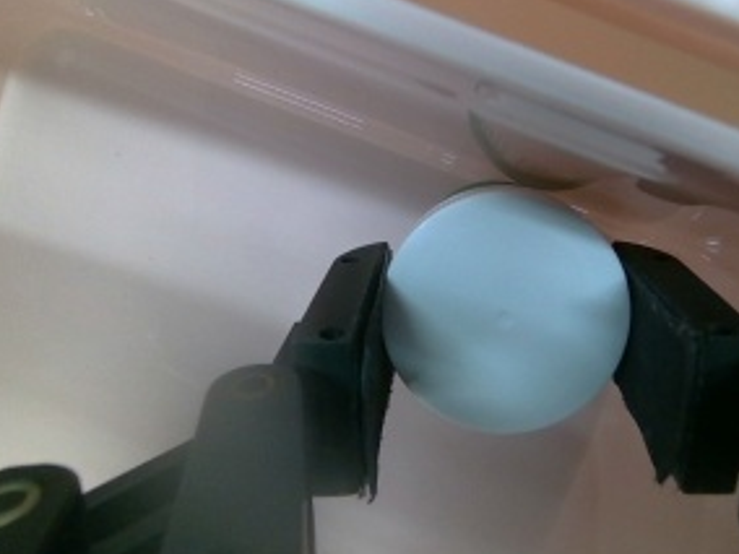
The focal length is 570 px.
Would you mind estimating how wide the round pale-blue lid-like disc seen at (506, 326) is?
Answer: About 3.9 cm.
What's the z-distance of the round pale-blue lid-like disc seen at (506, 326) from the camera?
Answer: About 8.9 cm.
